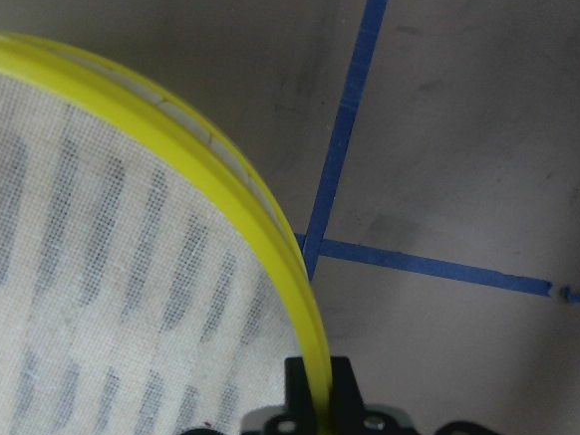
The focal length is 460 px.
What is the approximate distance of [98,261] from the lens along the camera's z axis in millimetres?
146

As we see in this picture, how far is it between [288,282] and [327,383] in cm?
3.7

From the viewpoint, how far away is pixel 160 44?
0.711 feet

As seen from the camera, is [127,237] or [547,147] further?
[547,147]

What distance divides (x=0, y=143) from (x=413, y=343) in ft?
0.802

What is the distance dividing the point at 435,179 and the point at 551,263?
0.097 m

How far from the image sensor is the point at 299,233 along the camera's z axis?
25.4 cm

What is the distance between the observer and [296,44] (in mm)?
224

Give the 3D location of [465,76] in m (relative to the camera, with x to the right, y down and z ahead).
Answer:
(0.092, -0.074, 0.240)

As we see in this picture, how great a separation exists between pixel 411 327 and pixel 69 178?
0.715ft

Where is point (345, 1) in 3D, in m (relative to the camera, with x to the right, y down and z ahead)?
(0.027, -0.104, 0.221)

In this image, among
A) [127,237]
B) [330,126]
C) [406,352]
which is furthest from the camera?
[406,352]

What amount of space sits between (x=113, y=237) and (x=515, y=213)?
22.4cm

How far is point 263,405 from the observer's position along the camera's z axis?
165 mm

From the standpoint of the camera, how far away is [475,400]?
307 millimetres

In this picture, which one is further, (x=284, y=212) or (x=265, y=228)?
(x=284, y=212)

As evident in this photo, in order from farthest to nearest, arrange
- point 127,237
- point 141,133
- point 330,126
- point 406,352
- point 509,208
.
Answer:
1. point 406,352
2. point 509,208
3. point 330,126
4. point 127,237
5. point 141,133

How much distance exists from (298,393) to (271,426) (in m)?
0.020

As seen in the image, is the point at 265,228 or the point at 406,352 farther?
the point at 406,352

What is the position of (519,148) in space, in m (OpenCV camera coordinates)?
(0.127, -0.038, 0.256)

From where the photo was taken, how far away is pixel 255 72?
22.6 cm

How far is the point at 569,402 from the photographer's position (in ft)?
1.044

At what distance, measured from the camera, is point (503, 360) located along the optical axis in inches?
11.80
